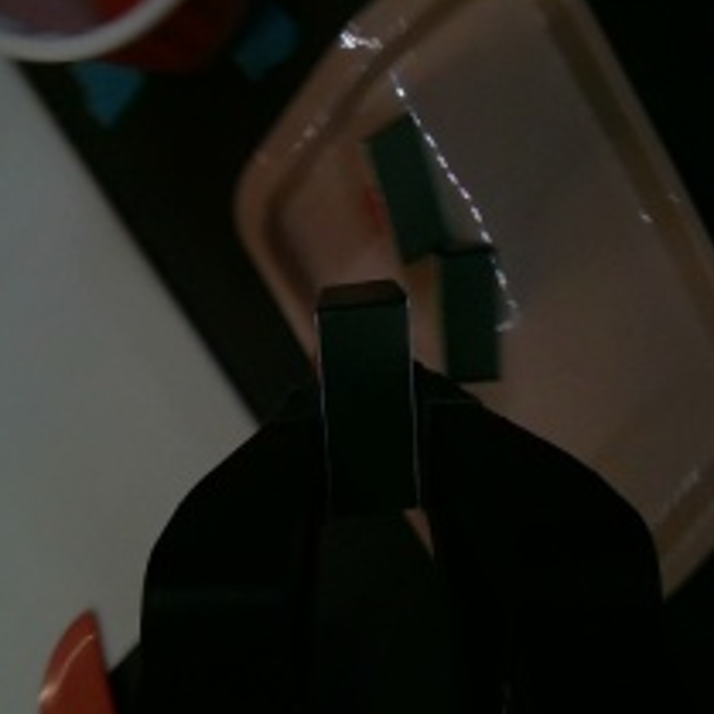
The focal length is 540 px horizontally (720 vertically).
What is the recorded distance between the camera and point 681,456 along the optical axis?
0.774 ft

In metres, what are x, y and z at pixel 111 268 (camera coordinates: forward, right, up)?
(0.223, -0.105, 0.028)

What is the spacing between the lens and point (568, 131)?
0.216 m

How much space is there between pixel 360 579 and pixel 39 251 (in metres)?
0.176

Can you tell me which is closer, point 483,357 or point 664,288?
point 483,357

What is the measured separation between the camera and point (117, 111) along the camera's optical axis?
0.214 meters

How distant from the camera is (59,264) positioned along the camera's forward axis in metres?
0.223

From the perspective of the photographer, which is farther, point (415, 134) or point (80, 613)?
point (80, 613)

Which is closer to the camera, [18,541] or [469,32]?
[469,32]

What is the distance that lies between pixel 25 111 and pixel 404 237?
16.3 centimetres

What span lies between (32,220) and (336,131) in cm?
13.2

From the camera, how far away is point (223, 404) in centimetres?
23.0

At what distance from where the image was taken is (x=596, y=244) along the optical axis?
0.729 ft

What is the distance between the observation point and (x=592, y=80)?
0.690 ft

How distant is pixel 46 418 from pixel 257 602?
8.03 inches

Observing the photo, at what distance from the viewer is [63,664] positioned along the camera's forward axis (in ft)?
0.804

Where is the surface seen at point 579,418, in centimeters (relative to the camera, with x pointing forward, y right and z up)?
(23.3, 9.6, -2.0)

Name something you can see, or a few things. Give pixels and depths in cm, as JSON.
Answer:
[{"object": "pink tray", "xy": [637, 189], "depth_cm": 21.9}]
